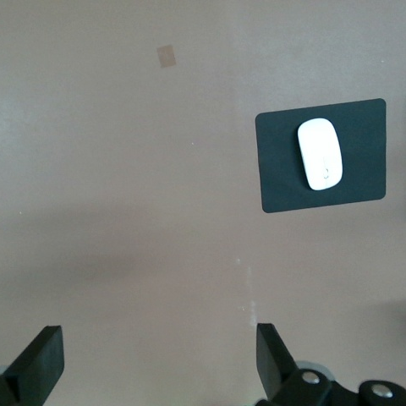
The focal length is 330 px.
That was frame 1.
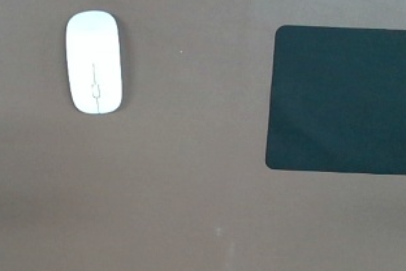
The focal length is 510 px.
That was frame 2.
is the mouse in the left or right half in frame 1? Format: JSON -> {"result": "right"}
